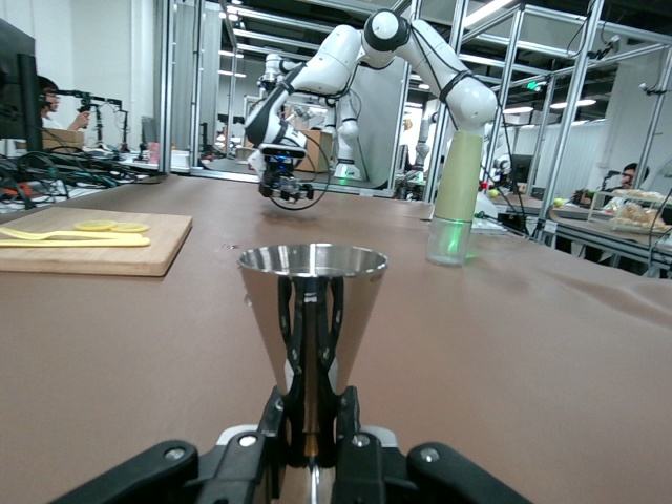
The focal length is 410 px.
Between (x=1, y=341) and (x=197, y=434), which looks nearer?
(x=197, y=434)

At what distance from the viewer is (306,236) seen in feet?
2.712

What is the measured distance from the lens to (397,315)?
0.468 m

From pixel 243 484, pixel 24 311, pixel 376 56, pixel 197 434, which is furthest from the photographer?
pixel 376 56

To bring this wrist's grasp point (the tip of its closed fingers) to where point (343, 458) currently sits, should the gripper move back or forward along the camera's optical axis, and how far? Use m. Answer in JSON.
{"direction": "back", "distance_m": 0.055}

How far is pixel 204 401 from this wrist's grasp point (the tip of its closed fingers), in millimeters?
137

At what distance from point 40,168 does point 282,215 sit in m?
0.705

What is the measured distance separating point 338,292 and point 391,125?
8.758 feet

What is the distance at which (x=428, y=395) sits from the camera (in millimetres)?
312

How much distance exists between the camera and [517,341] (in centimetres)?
43.5

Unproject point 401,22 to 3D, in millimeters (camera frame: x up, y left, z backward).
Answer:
(597, -159, -1031)

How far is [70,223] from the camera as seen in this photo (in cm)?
62.5

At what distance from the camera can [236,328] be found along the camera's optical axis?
0.385 metres

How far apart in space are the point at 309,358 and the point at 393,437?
1.84 inches

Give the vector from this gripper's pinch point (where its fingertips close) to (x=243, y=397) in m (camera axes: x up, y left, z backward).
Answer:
(-0.035, 0.056, -0.115)

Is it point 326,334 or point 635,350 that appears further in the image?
point 635,350

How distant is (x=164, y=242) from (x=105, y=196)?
561 millimetres

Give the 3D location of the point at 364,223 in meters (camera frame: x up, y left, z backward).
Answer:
(0.090, -0.069, -1.112)

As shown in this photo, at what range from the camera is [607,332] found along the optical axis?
1.634 ft

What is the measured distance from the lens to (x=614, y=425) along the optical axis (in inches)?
11.84

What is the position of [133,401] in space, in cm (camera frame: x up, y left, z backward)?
(-9.4, 13.3, -26.0)

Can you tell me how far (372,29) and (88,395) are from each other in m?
1.060

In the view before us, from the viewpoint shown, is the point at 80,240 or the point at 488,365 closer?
the point at 488,365

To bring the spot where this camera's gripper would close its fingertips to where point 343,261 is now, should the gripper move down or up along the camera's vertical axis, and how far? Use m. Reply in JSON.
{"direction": "up", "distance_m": 0.060}

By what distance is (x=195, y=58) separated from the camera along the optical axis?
2.233 m

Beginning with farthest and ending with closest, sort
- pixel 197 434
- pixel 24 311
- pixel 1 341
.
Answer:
1. pixel 24 311
2. pixel 1 341
3. pixel 197 434

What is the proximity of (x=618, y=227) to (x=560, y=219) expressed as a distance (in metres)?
0.246
